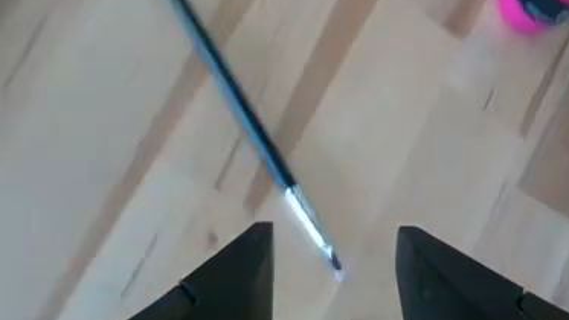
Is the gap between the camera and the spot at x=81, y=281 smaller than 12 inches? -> Yep.
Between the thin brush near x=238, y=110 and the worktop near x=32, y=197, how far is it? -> ~3.2 inches.
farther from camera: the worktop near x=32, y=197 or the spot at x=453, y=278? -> The worktop near x=32, y=197.
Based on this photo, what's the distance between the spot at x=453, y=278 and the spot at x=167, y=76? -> ~5.6 inches.
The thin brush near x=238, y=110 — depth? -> ~7.6 inches.
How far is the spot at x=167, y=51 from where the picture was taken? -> ~7.5 inches.
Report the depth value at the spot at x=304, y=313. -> ~7.5 inches.
